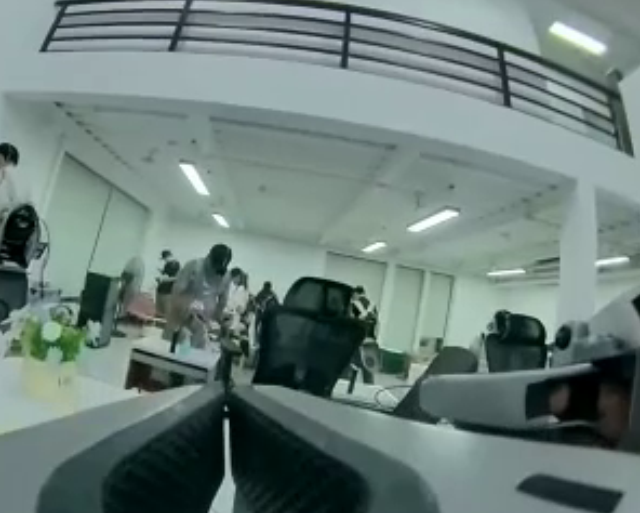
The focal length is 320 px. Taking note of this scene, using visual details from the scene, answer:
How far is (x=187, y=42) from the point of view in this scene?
2.37m

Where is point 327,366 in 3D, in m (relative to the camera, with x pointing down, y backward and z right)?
(0.490, -1.463, 0.046)

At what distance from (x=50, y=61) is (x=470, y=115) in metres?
3.63

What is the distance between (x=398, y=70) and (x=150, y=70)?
208.0 cm

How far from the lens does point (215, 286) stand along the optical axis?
2356 millimetres

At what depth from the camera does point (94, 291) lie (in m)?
3.56

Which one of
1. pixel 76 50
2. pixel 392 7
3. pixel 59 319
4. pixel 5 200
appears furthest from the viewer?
pixel 392 7

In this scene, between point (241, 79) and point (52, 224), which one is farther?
point (52, 224)

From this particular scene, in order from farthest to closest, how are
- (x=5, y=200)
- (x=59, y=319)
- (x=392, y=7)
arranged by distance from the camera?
(x=392, y=7), (x=5, y=200), (x=59, y=319)

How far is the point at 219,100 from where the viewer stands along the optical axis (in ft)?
7.10

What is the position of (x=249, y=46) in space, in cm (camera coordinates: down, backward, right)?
(-180.1, -244.0, -51.1)

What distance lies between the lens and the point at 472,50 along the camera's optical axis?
272.3cm

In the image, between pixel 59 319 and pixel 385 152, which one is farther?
pixel 385 152

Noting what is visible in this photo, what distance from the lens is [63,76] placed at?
1.98 m

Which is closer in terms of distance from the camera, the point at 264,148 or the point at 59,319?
the point at 59,319

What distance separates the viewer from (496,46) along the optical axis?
2762 mm

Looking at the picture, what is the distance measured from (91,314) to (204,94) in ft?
10.58

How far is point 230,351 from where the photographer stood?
1.52 metres

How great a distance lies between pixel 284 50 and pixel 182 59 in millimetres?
869

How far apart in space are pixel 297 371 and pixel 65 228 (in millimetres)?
3935

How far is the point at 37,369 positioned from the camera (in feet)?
1.45

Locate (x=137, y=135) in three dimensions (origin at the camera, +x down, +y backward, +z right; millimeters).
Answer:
(-1441, -3243, -2081)

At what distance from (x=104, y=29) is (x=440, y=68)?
124.42 inches
